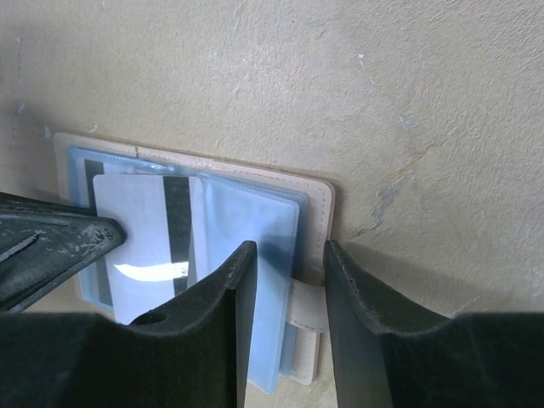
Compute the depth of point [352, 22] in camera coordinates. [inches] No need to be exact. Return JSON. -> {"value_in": 5}
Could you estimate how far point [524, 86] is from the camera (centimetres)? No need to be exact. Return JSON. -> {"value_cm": 11}
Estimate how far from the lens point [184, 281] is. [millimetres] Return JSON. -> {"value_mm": 184}
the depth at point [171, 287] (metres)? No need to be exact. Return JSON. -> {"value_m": 0.19}
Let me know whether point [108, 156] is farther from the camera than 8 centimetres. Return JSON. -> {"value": true}
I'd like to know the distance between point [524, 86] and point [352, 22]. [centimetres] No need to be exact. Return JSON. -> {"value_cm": 6}
